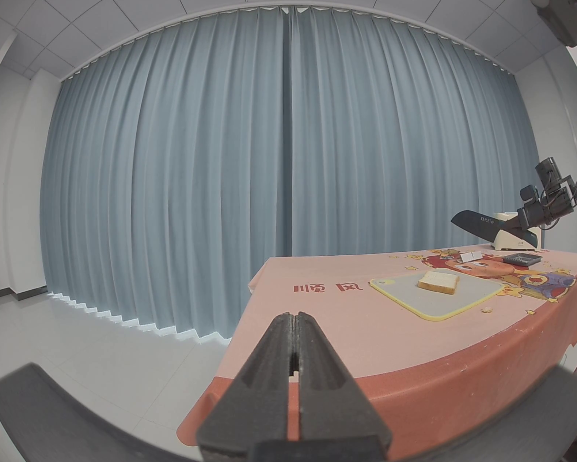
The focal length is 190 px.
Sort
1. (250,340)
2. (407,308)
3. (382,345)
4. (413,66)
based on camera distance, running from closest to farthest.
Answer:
(382,345)
(250,340)
(407,308)
(413,66)

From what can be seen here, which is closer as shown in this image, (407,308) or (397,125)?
(407,308)

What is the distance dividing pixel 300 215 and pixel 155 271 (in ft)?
3.74

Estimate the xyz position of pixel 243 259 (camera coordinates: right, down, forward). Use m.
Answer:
(-0.291, 0.183, 1.205)

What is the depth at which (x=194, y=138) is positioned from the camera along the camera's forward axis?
111.7 centimetres

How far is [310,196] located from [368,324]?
1.01 m

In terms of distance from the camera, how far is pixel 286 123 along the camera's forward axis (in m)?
1.14

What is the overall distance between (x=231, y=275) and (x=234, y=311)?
26.3cm

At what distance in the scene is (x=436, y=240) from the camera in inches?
47.64

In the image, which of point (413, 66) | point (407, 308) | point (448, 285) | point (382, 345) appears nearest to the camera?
point (382, 345)

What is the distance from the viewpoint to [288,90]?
112.0 cm

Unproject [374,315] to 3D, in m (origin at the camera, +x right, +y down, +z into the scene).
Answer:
(0.133, 0.133, 0.271)

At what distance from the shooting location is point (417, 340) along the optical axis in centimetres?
19.1

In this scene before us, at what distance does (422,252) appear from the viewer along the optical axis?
662 mm

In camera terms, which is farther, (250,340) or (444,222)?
(444,222)

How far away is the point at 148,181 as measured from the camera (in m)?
1.16

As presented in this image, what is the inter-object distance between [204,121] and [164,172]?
17.96 inches

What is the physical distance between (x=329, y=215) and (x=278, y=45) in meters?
1.37

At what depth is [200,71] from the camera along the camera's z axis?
3.558 ft

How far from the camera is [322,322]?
0.26 meters

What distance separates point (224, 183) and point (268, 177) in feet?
0.96

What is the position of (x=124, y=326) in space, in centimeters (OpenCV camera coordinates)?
(-137.3, 82.7, 119.4)

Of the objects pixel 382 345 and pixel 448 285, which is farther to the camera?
pixel 448 285
